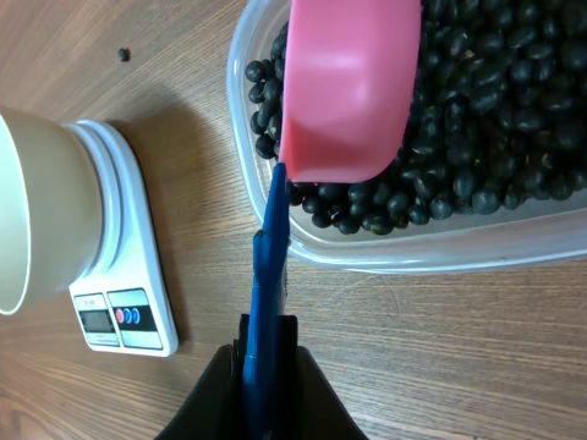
measured distance the point at x=73, y=353 to the point at x=257, y=304 (cm):
49.0
estimated depth of the point at x=193, y=330 (cm):
32.0
the point at x=535, y=363 depth value (cm):
18.0
the point at x=457, y=218 distance from viewpoint (cm):
14.8
